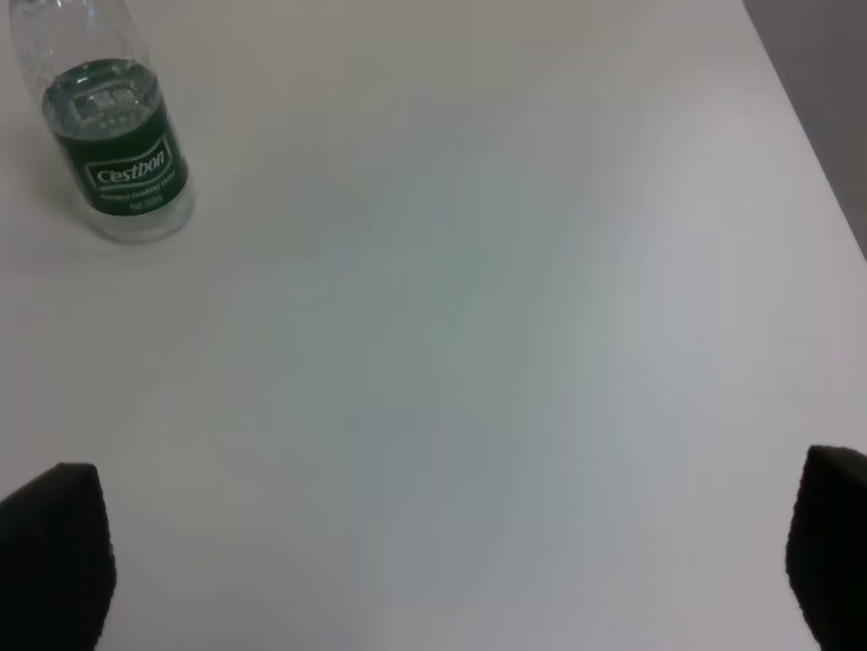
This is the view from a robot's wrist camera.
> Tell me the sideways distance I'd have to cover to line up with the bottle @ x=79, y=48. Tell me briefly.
It's 144 millimeters left.
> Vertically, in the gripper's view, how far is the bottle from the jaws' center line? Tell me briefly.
About 52 millimeters up.
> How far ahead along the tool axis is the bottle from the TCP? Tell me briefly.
Close to 250 millimeters.
